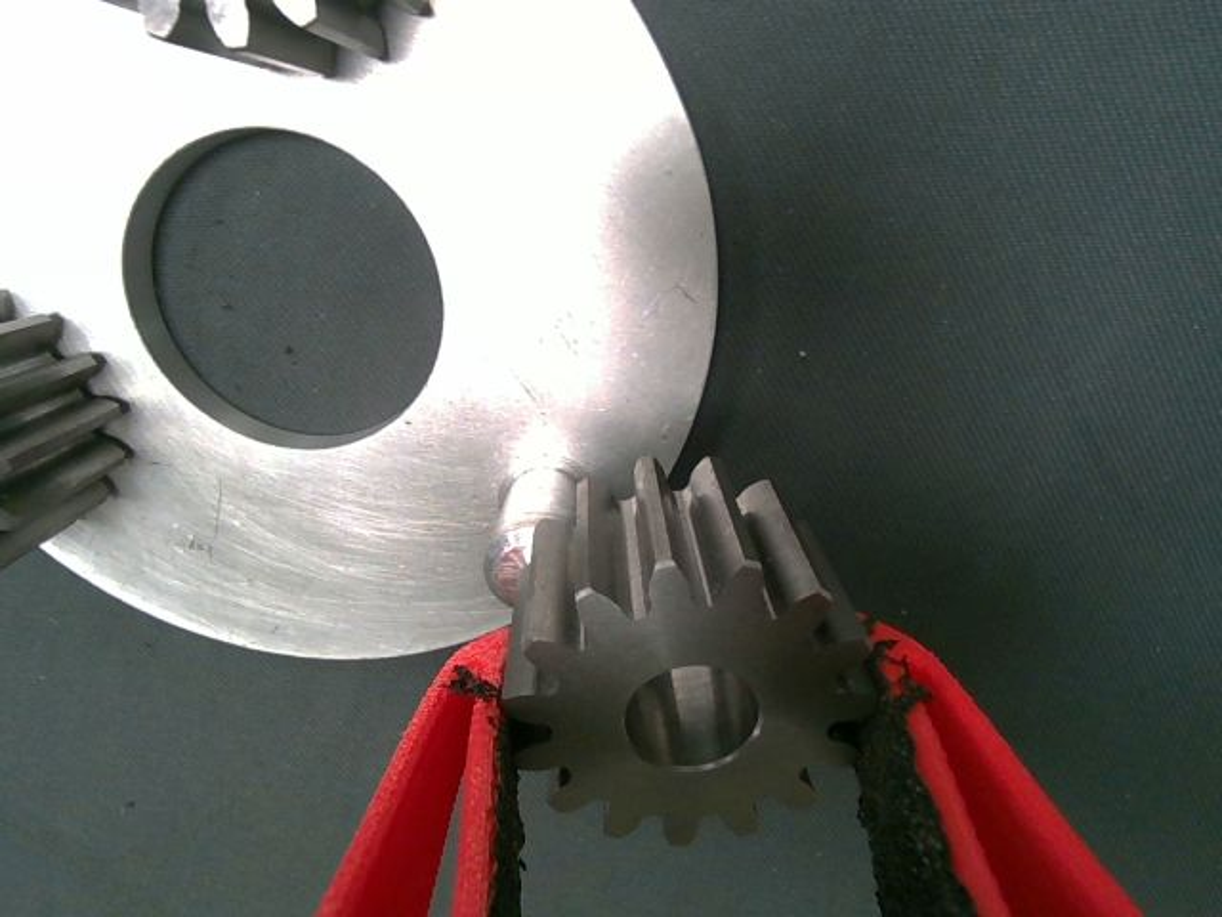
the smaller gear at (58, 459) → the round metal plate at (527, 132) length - 8.8 cm
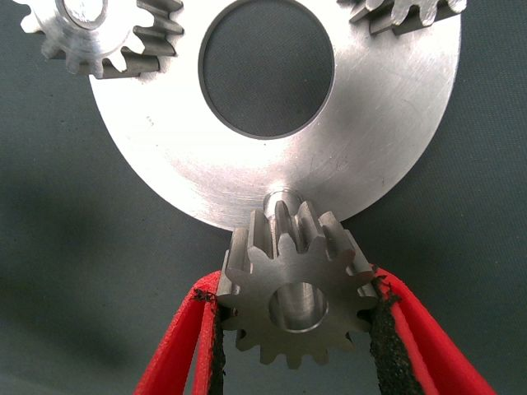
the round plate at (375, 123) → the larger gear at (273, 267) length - 7.8 cm
